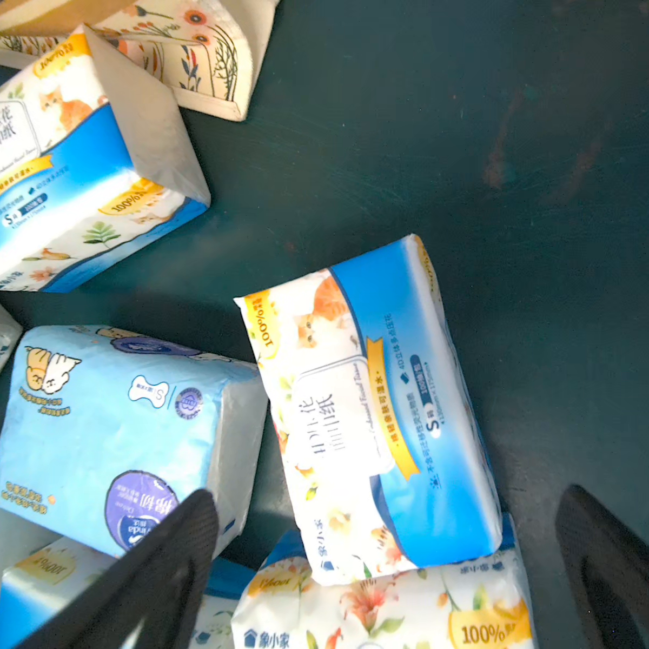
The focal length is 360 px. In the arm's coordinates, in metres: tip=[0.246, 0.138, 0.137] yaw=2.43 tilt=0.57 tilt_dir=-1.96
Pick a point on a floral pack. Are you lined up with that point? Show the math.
Floral pack: pixel (376, 404)
Where the gripper would land: (407, 449)
Gap right in the image ≈ -0.014 m
Gap up in the image ≈ 0.016 m
Image right, in the arm's axes = (cos(yaw), sin(yaw)) = (cos(2.43), sin(2.43)) = (-0.757, 0.653)
Image up, in the arm's axes = (-sin(yaw), cos(yaw)) = (-0.653, -0.757)
Move = gap right * image right + gap up * image up = -0.014 * (-0.757, 0.653) + 0.016 * (-0.653, -0.757) = (0.000, -0.021) m
Target = tip + move = (0.246, 0.138) + (0.000, -0.021) = (0.246, 0.117) m
Length of the move = sqrt(0.000^2 + (-0.021)^2) = 0.021 m
Lined up (within 0.02 m)? 0.021 >= 0.02, so no
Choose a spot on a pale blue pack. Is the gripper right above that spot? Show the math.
Pale blue pack: pixel (107, 428)
Where the gripper would land: (407, 449)
Gap right in the image ≈ -0.162 m
Gap up in the image ≈ -0.004 m
Image right, in the arm's axes = (cos(yaw), sin(yaw)) = (cos(2.43), sin(2.43)) = (-0.757, 0.653)
Image up, in the arm's axes = (-sin(yaw), cos(yaw)) = (-0.653, -0.757)
Move = gap right * image right + gap up * image up = -0.162 * (-0.757, 0.653) + (-0.004) * (-0.653, -0.757) = (0.125, -0.103) m
Target = tip + move = (0.246, 0.138) + (0.125, -0.103) = (0.371, 0.035) m
Length of the move = sqrt(0.125^2 + (-0.103)^2) = 0.162 m
Lined up (within 0.02 m)? 0.162 >= 0.02, so no
